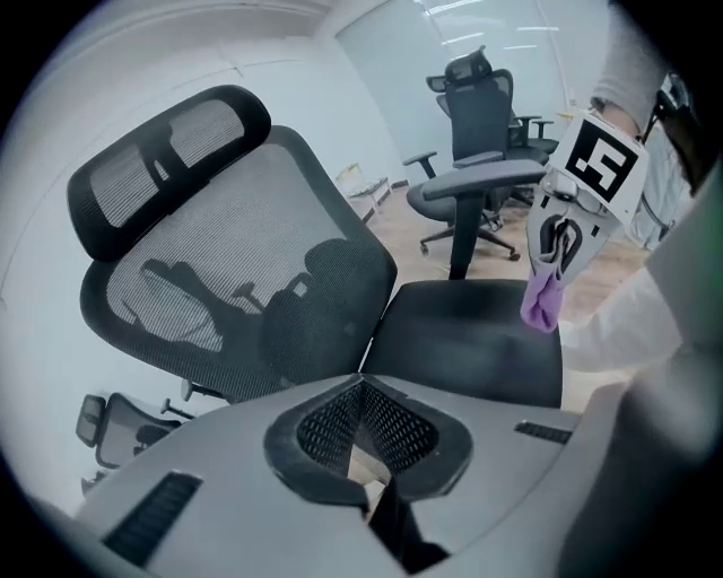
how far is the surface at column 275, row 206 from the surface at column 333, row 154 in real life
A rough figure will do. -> approximately 172 centimetres
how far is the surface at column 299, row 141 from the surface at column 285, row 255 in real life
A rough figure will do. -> approximately 28 centimetres
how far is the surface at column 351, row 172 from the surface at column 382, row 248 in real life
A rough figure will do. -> approximately 175 centimetres
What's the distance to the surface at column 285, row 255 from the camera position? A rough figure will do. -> approximately 28 centimetres
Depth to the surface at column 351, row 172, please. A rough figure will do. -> approximately 166 centimetres
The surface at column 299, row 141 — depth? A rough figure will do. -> approximately 30 centimetres
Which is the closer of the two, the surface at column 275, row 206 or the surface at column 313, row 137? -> the surface at column 275, row 206
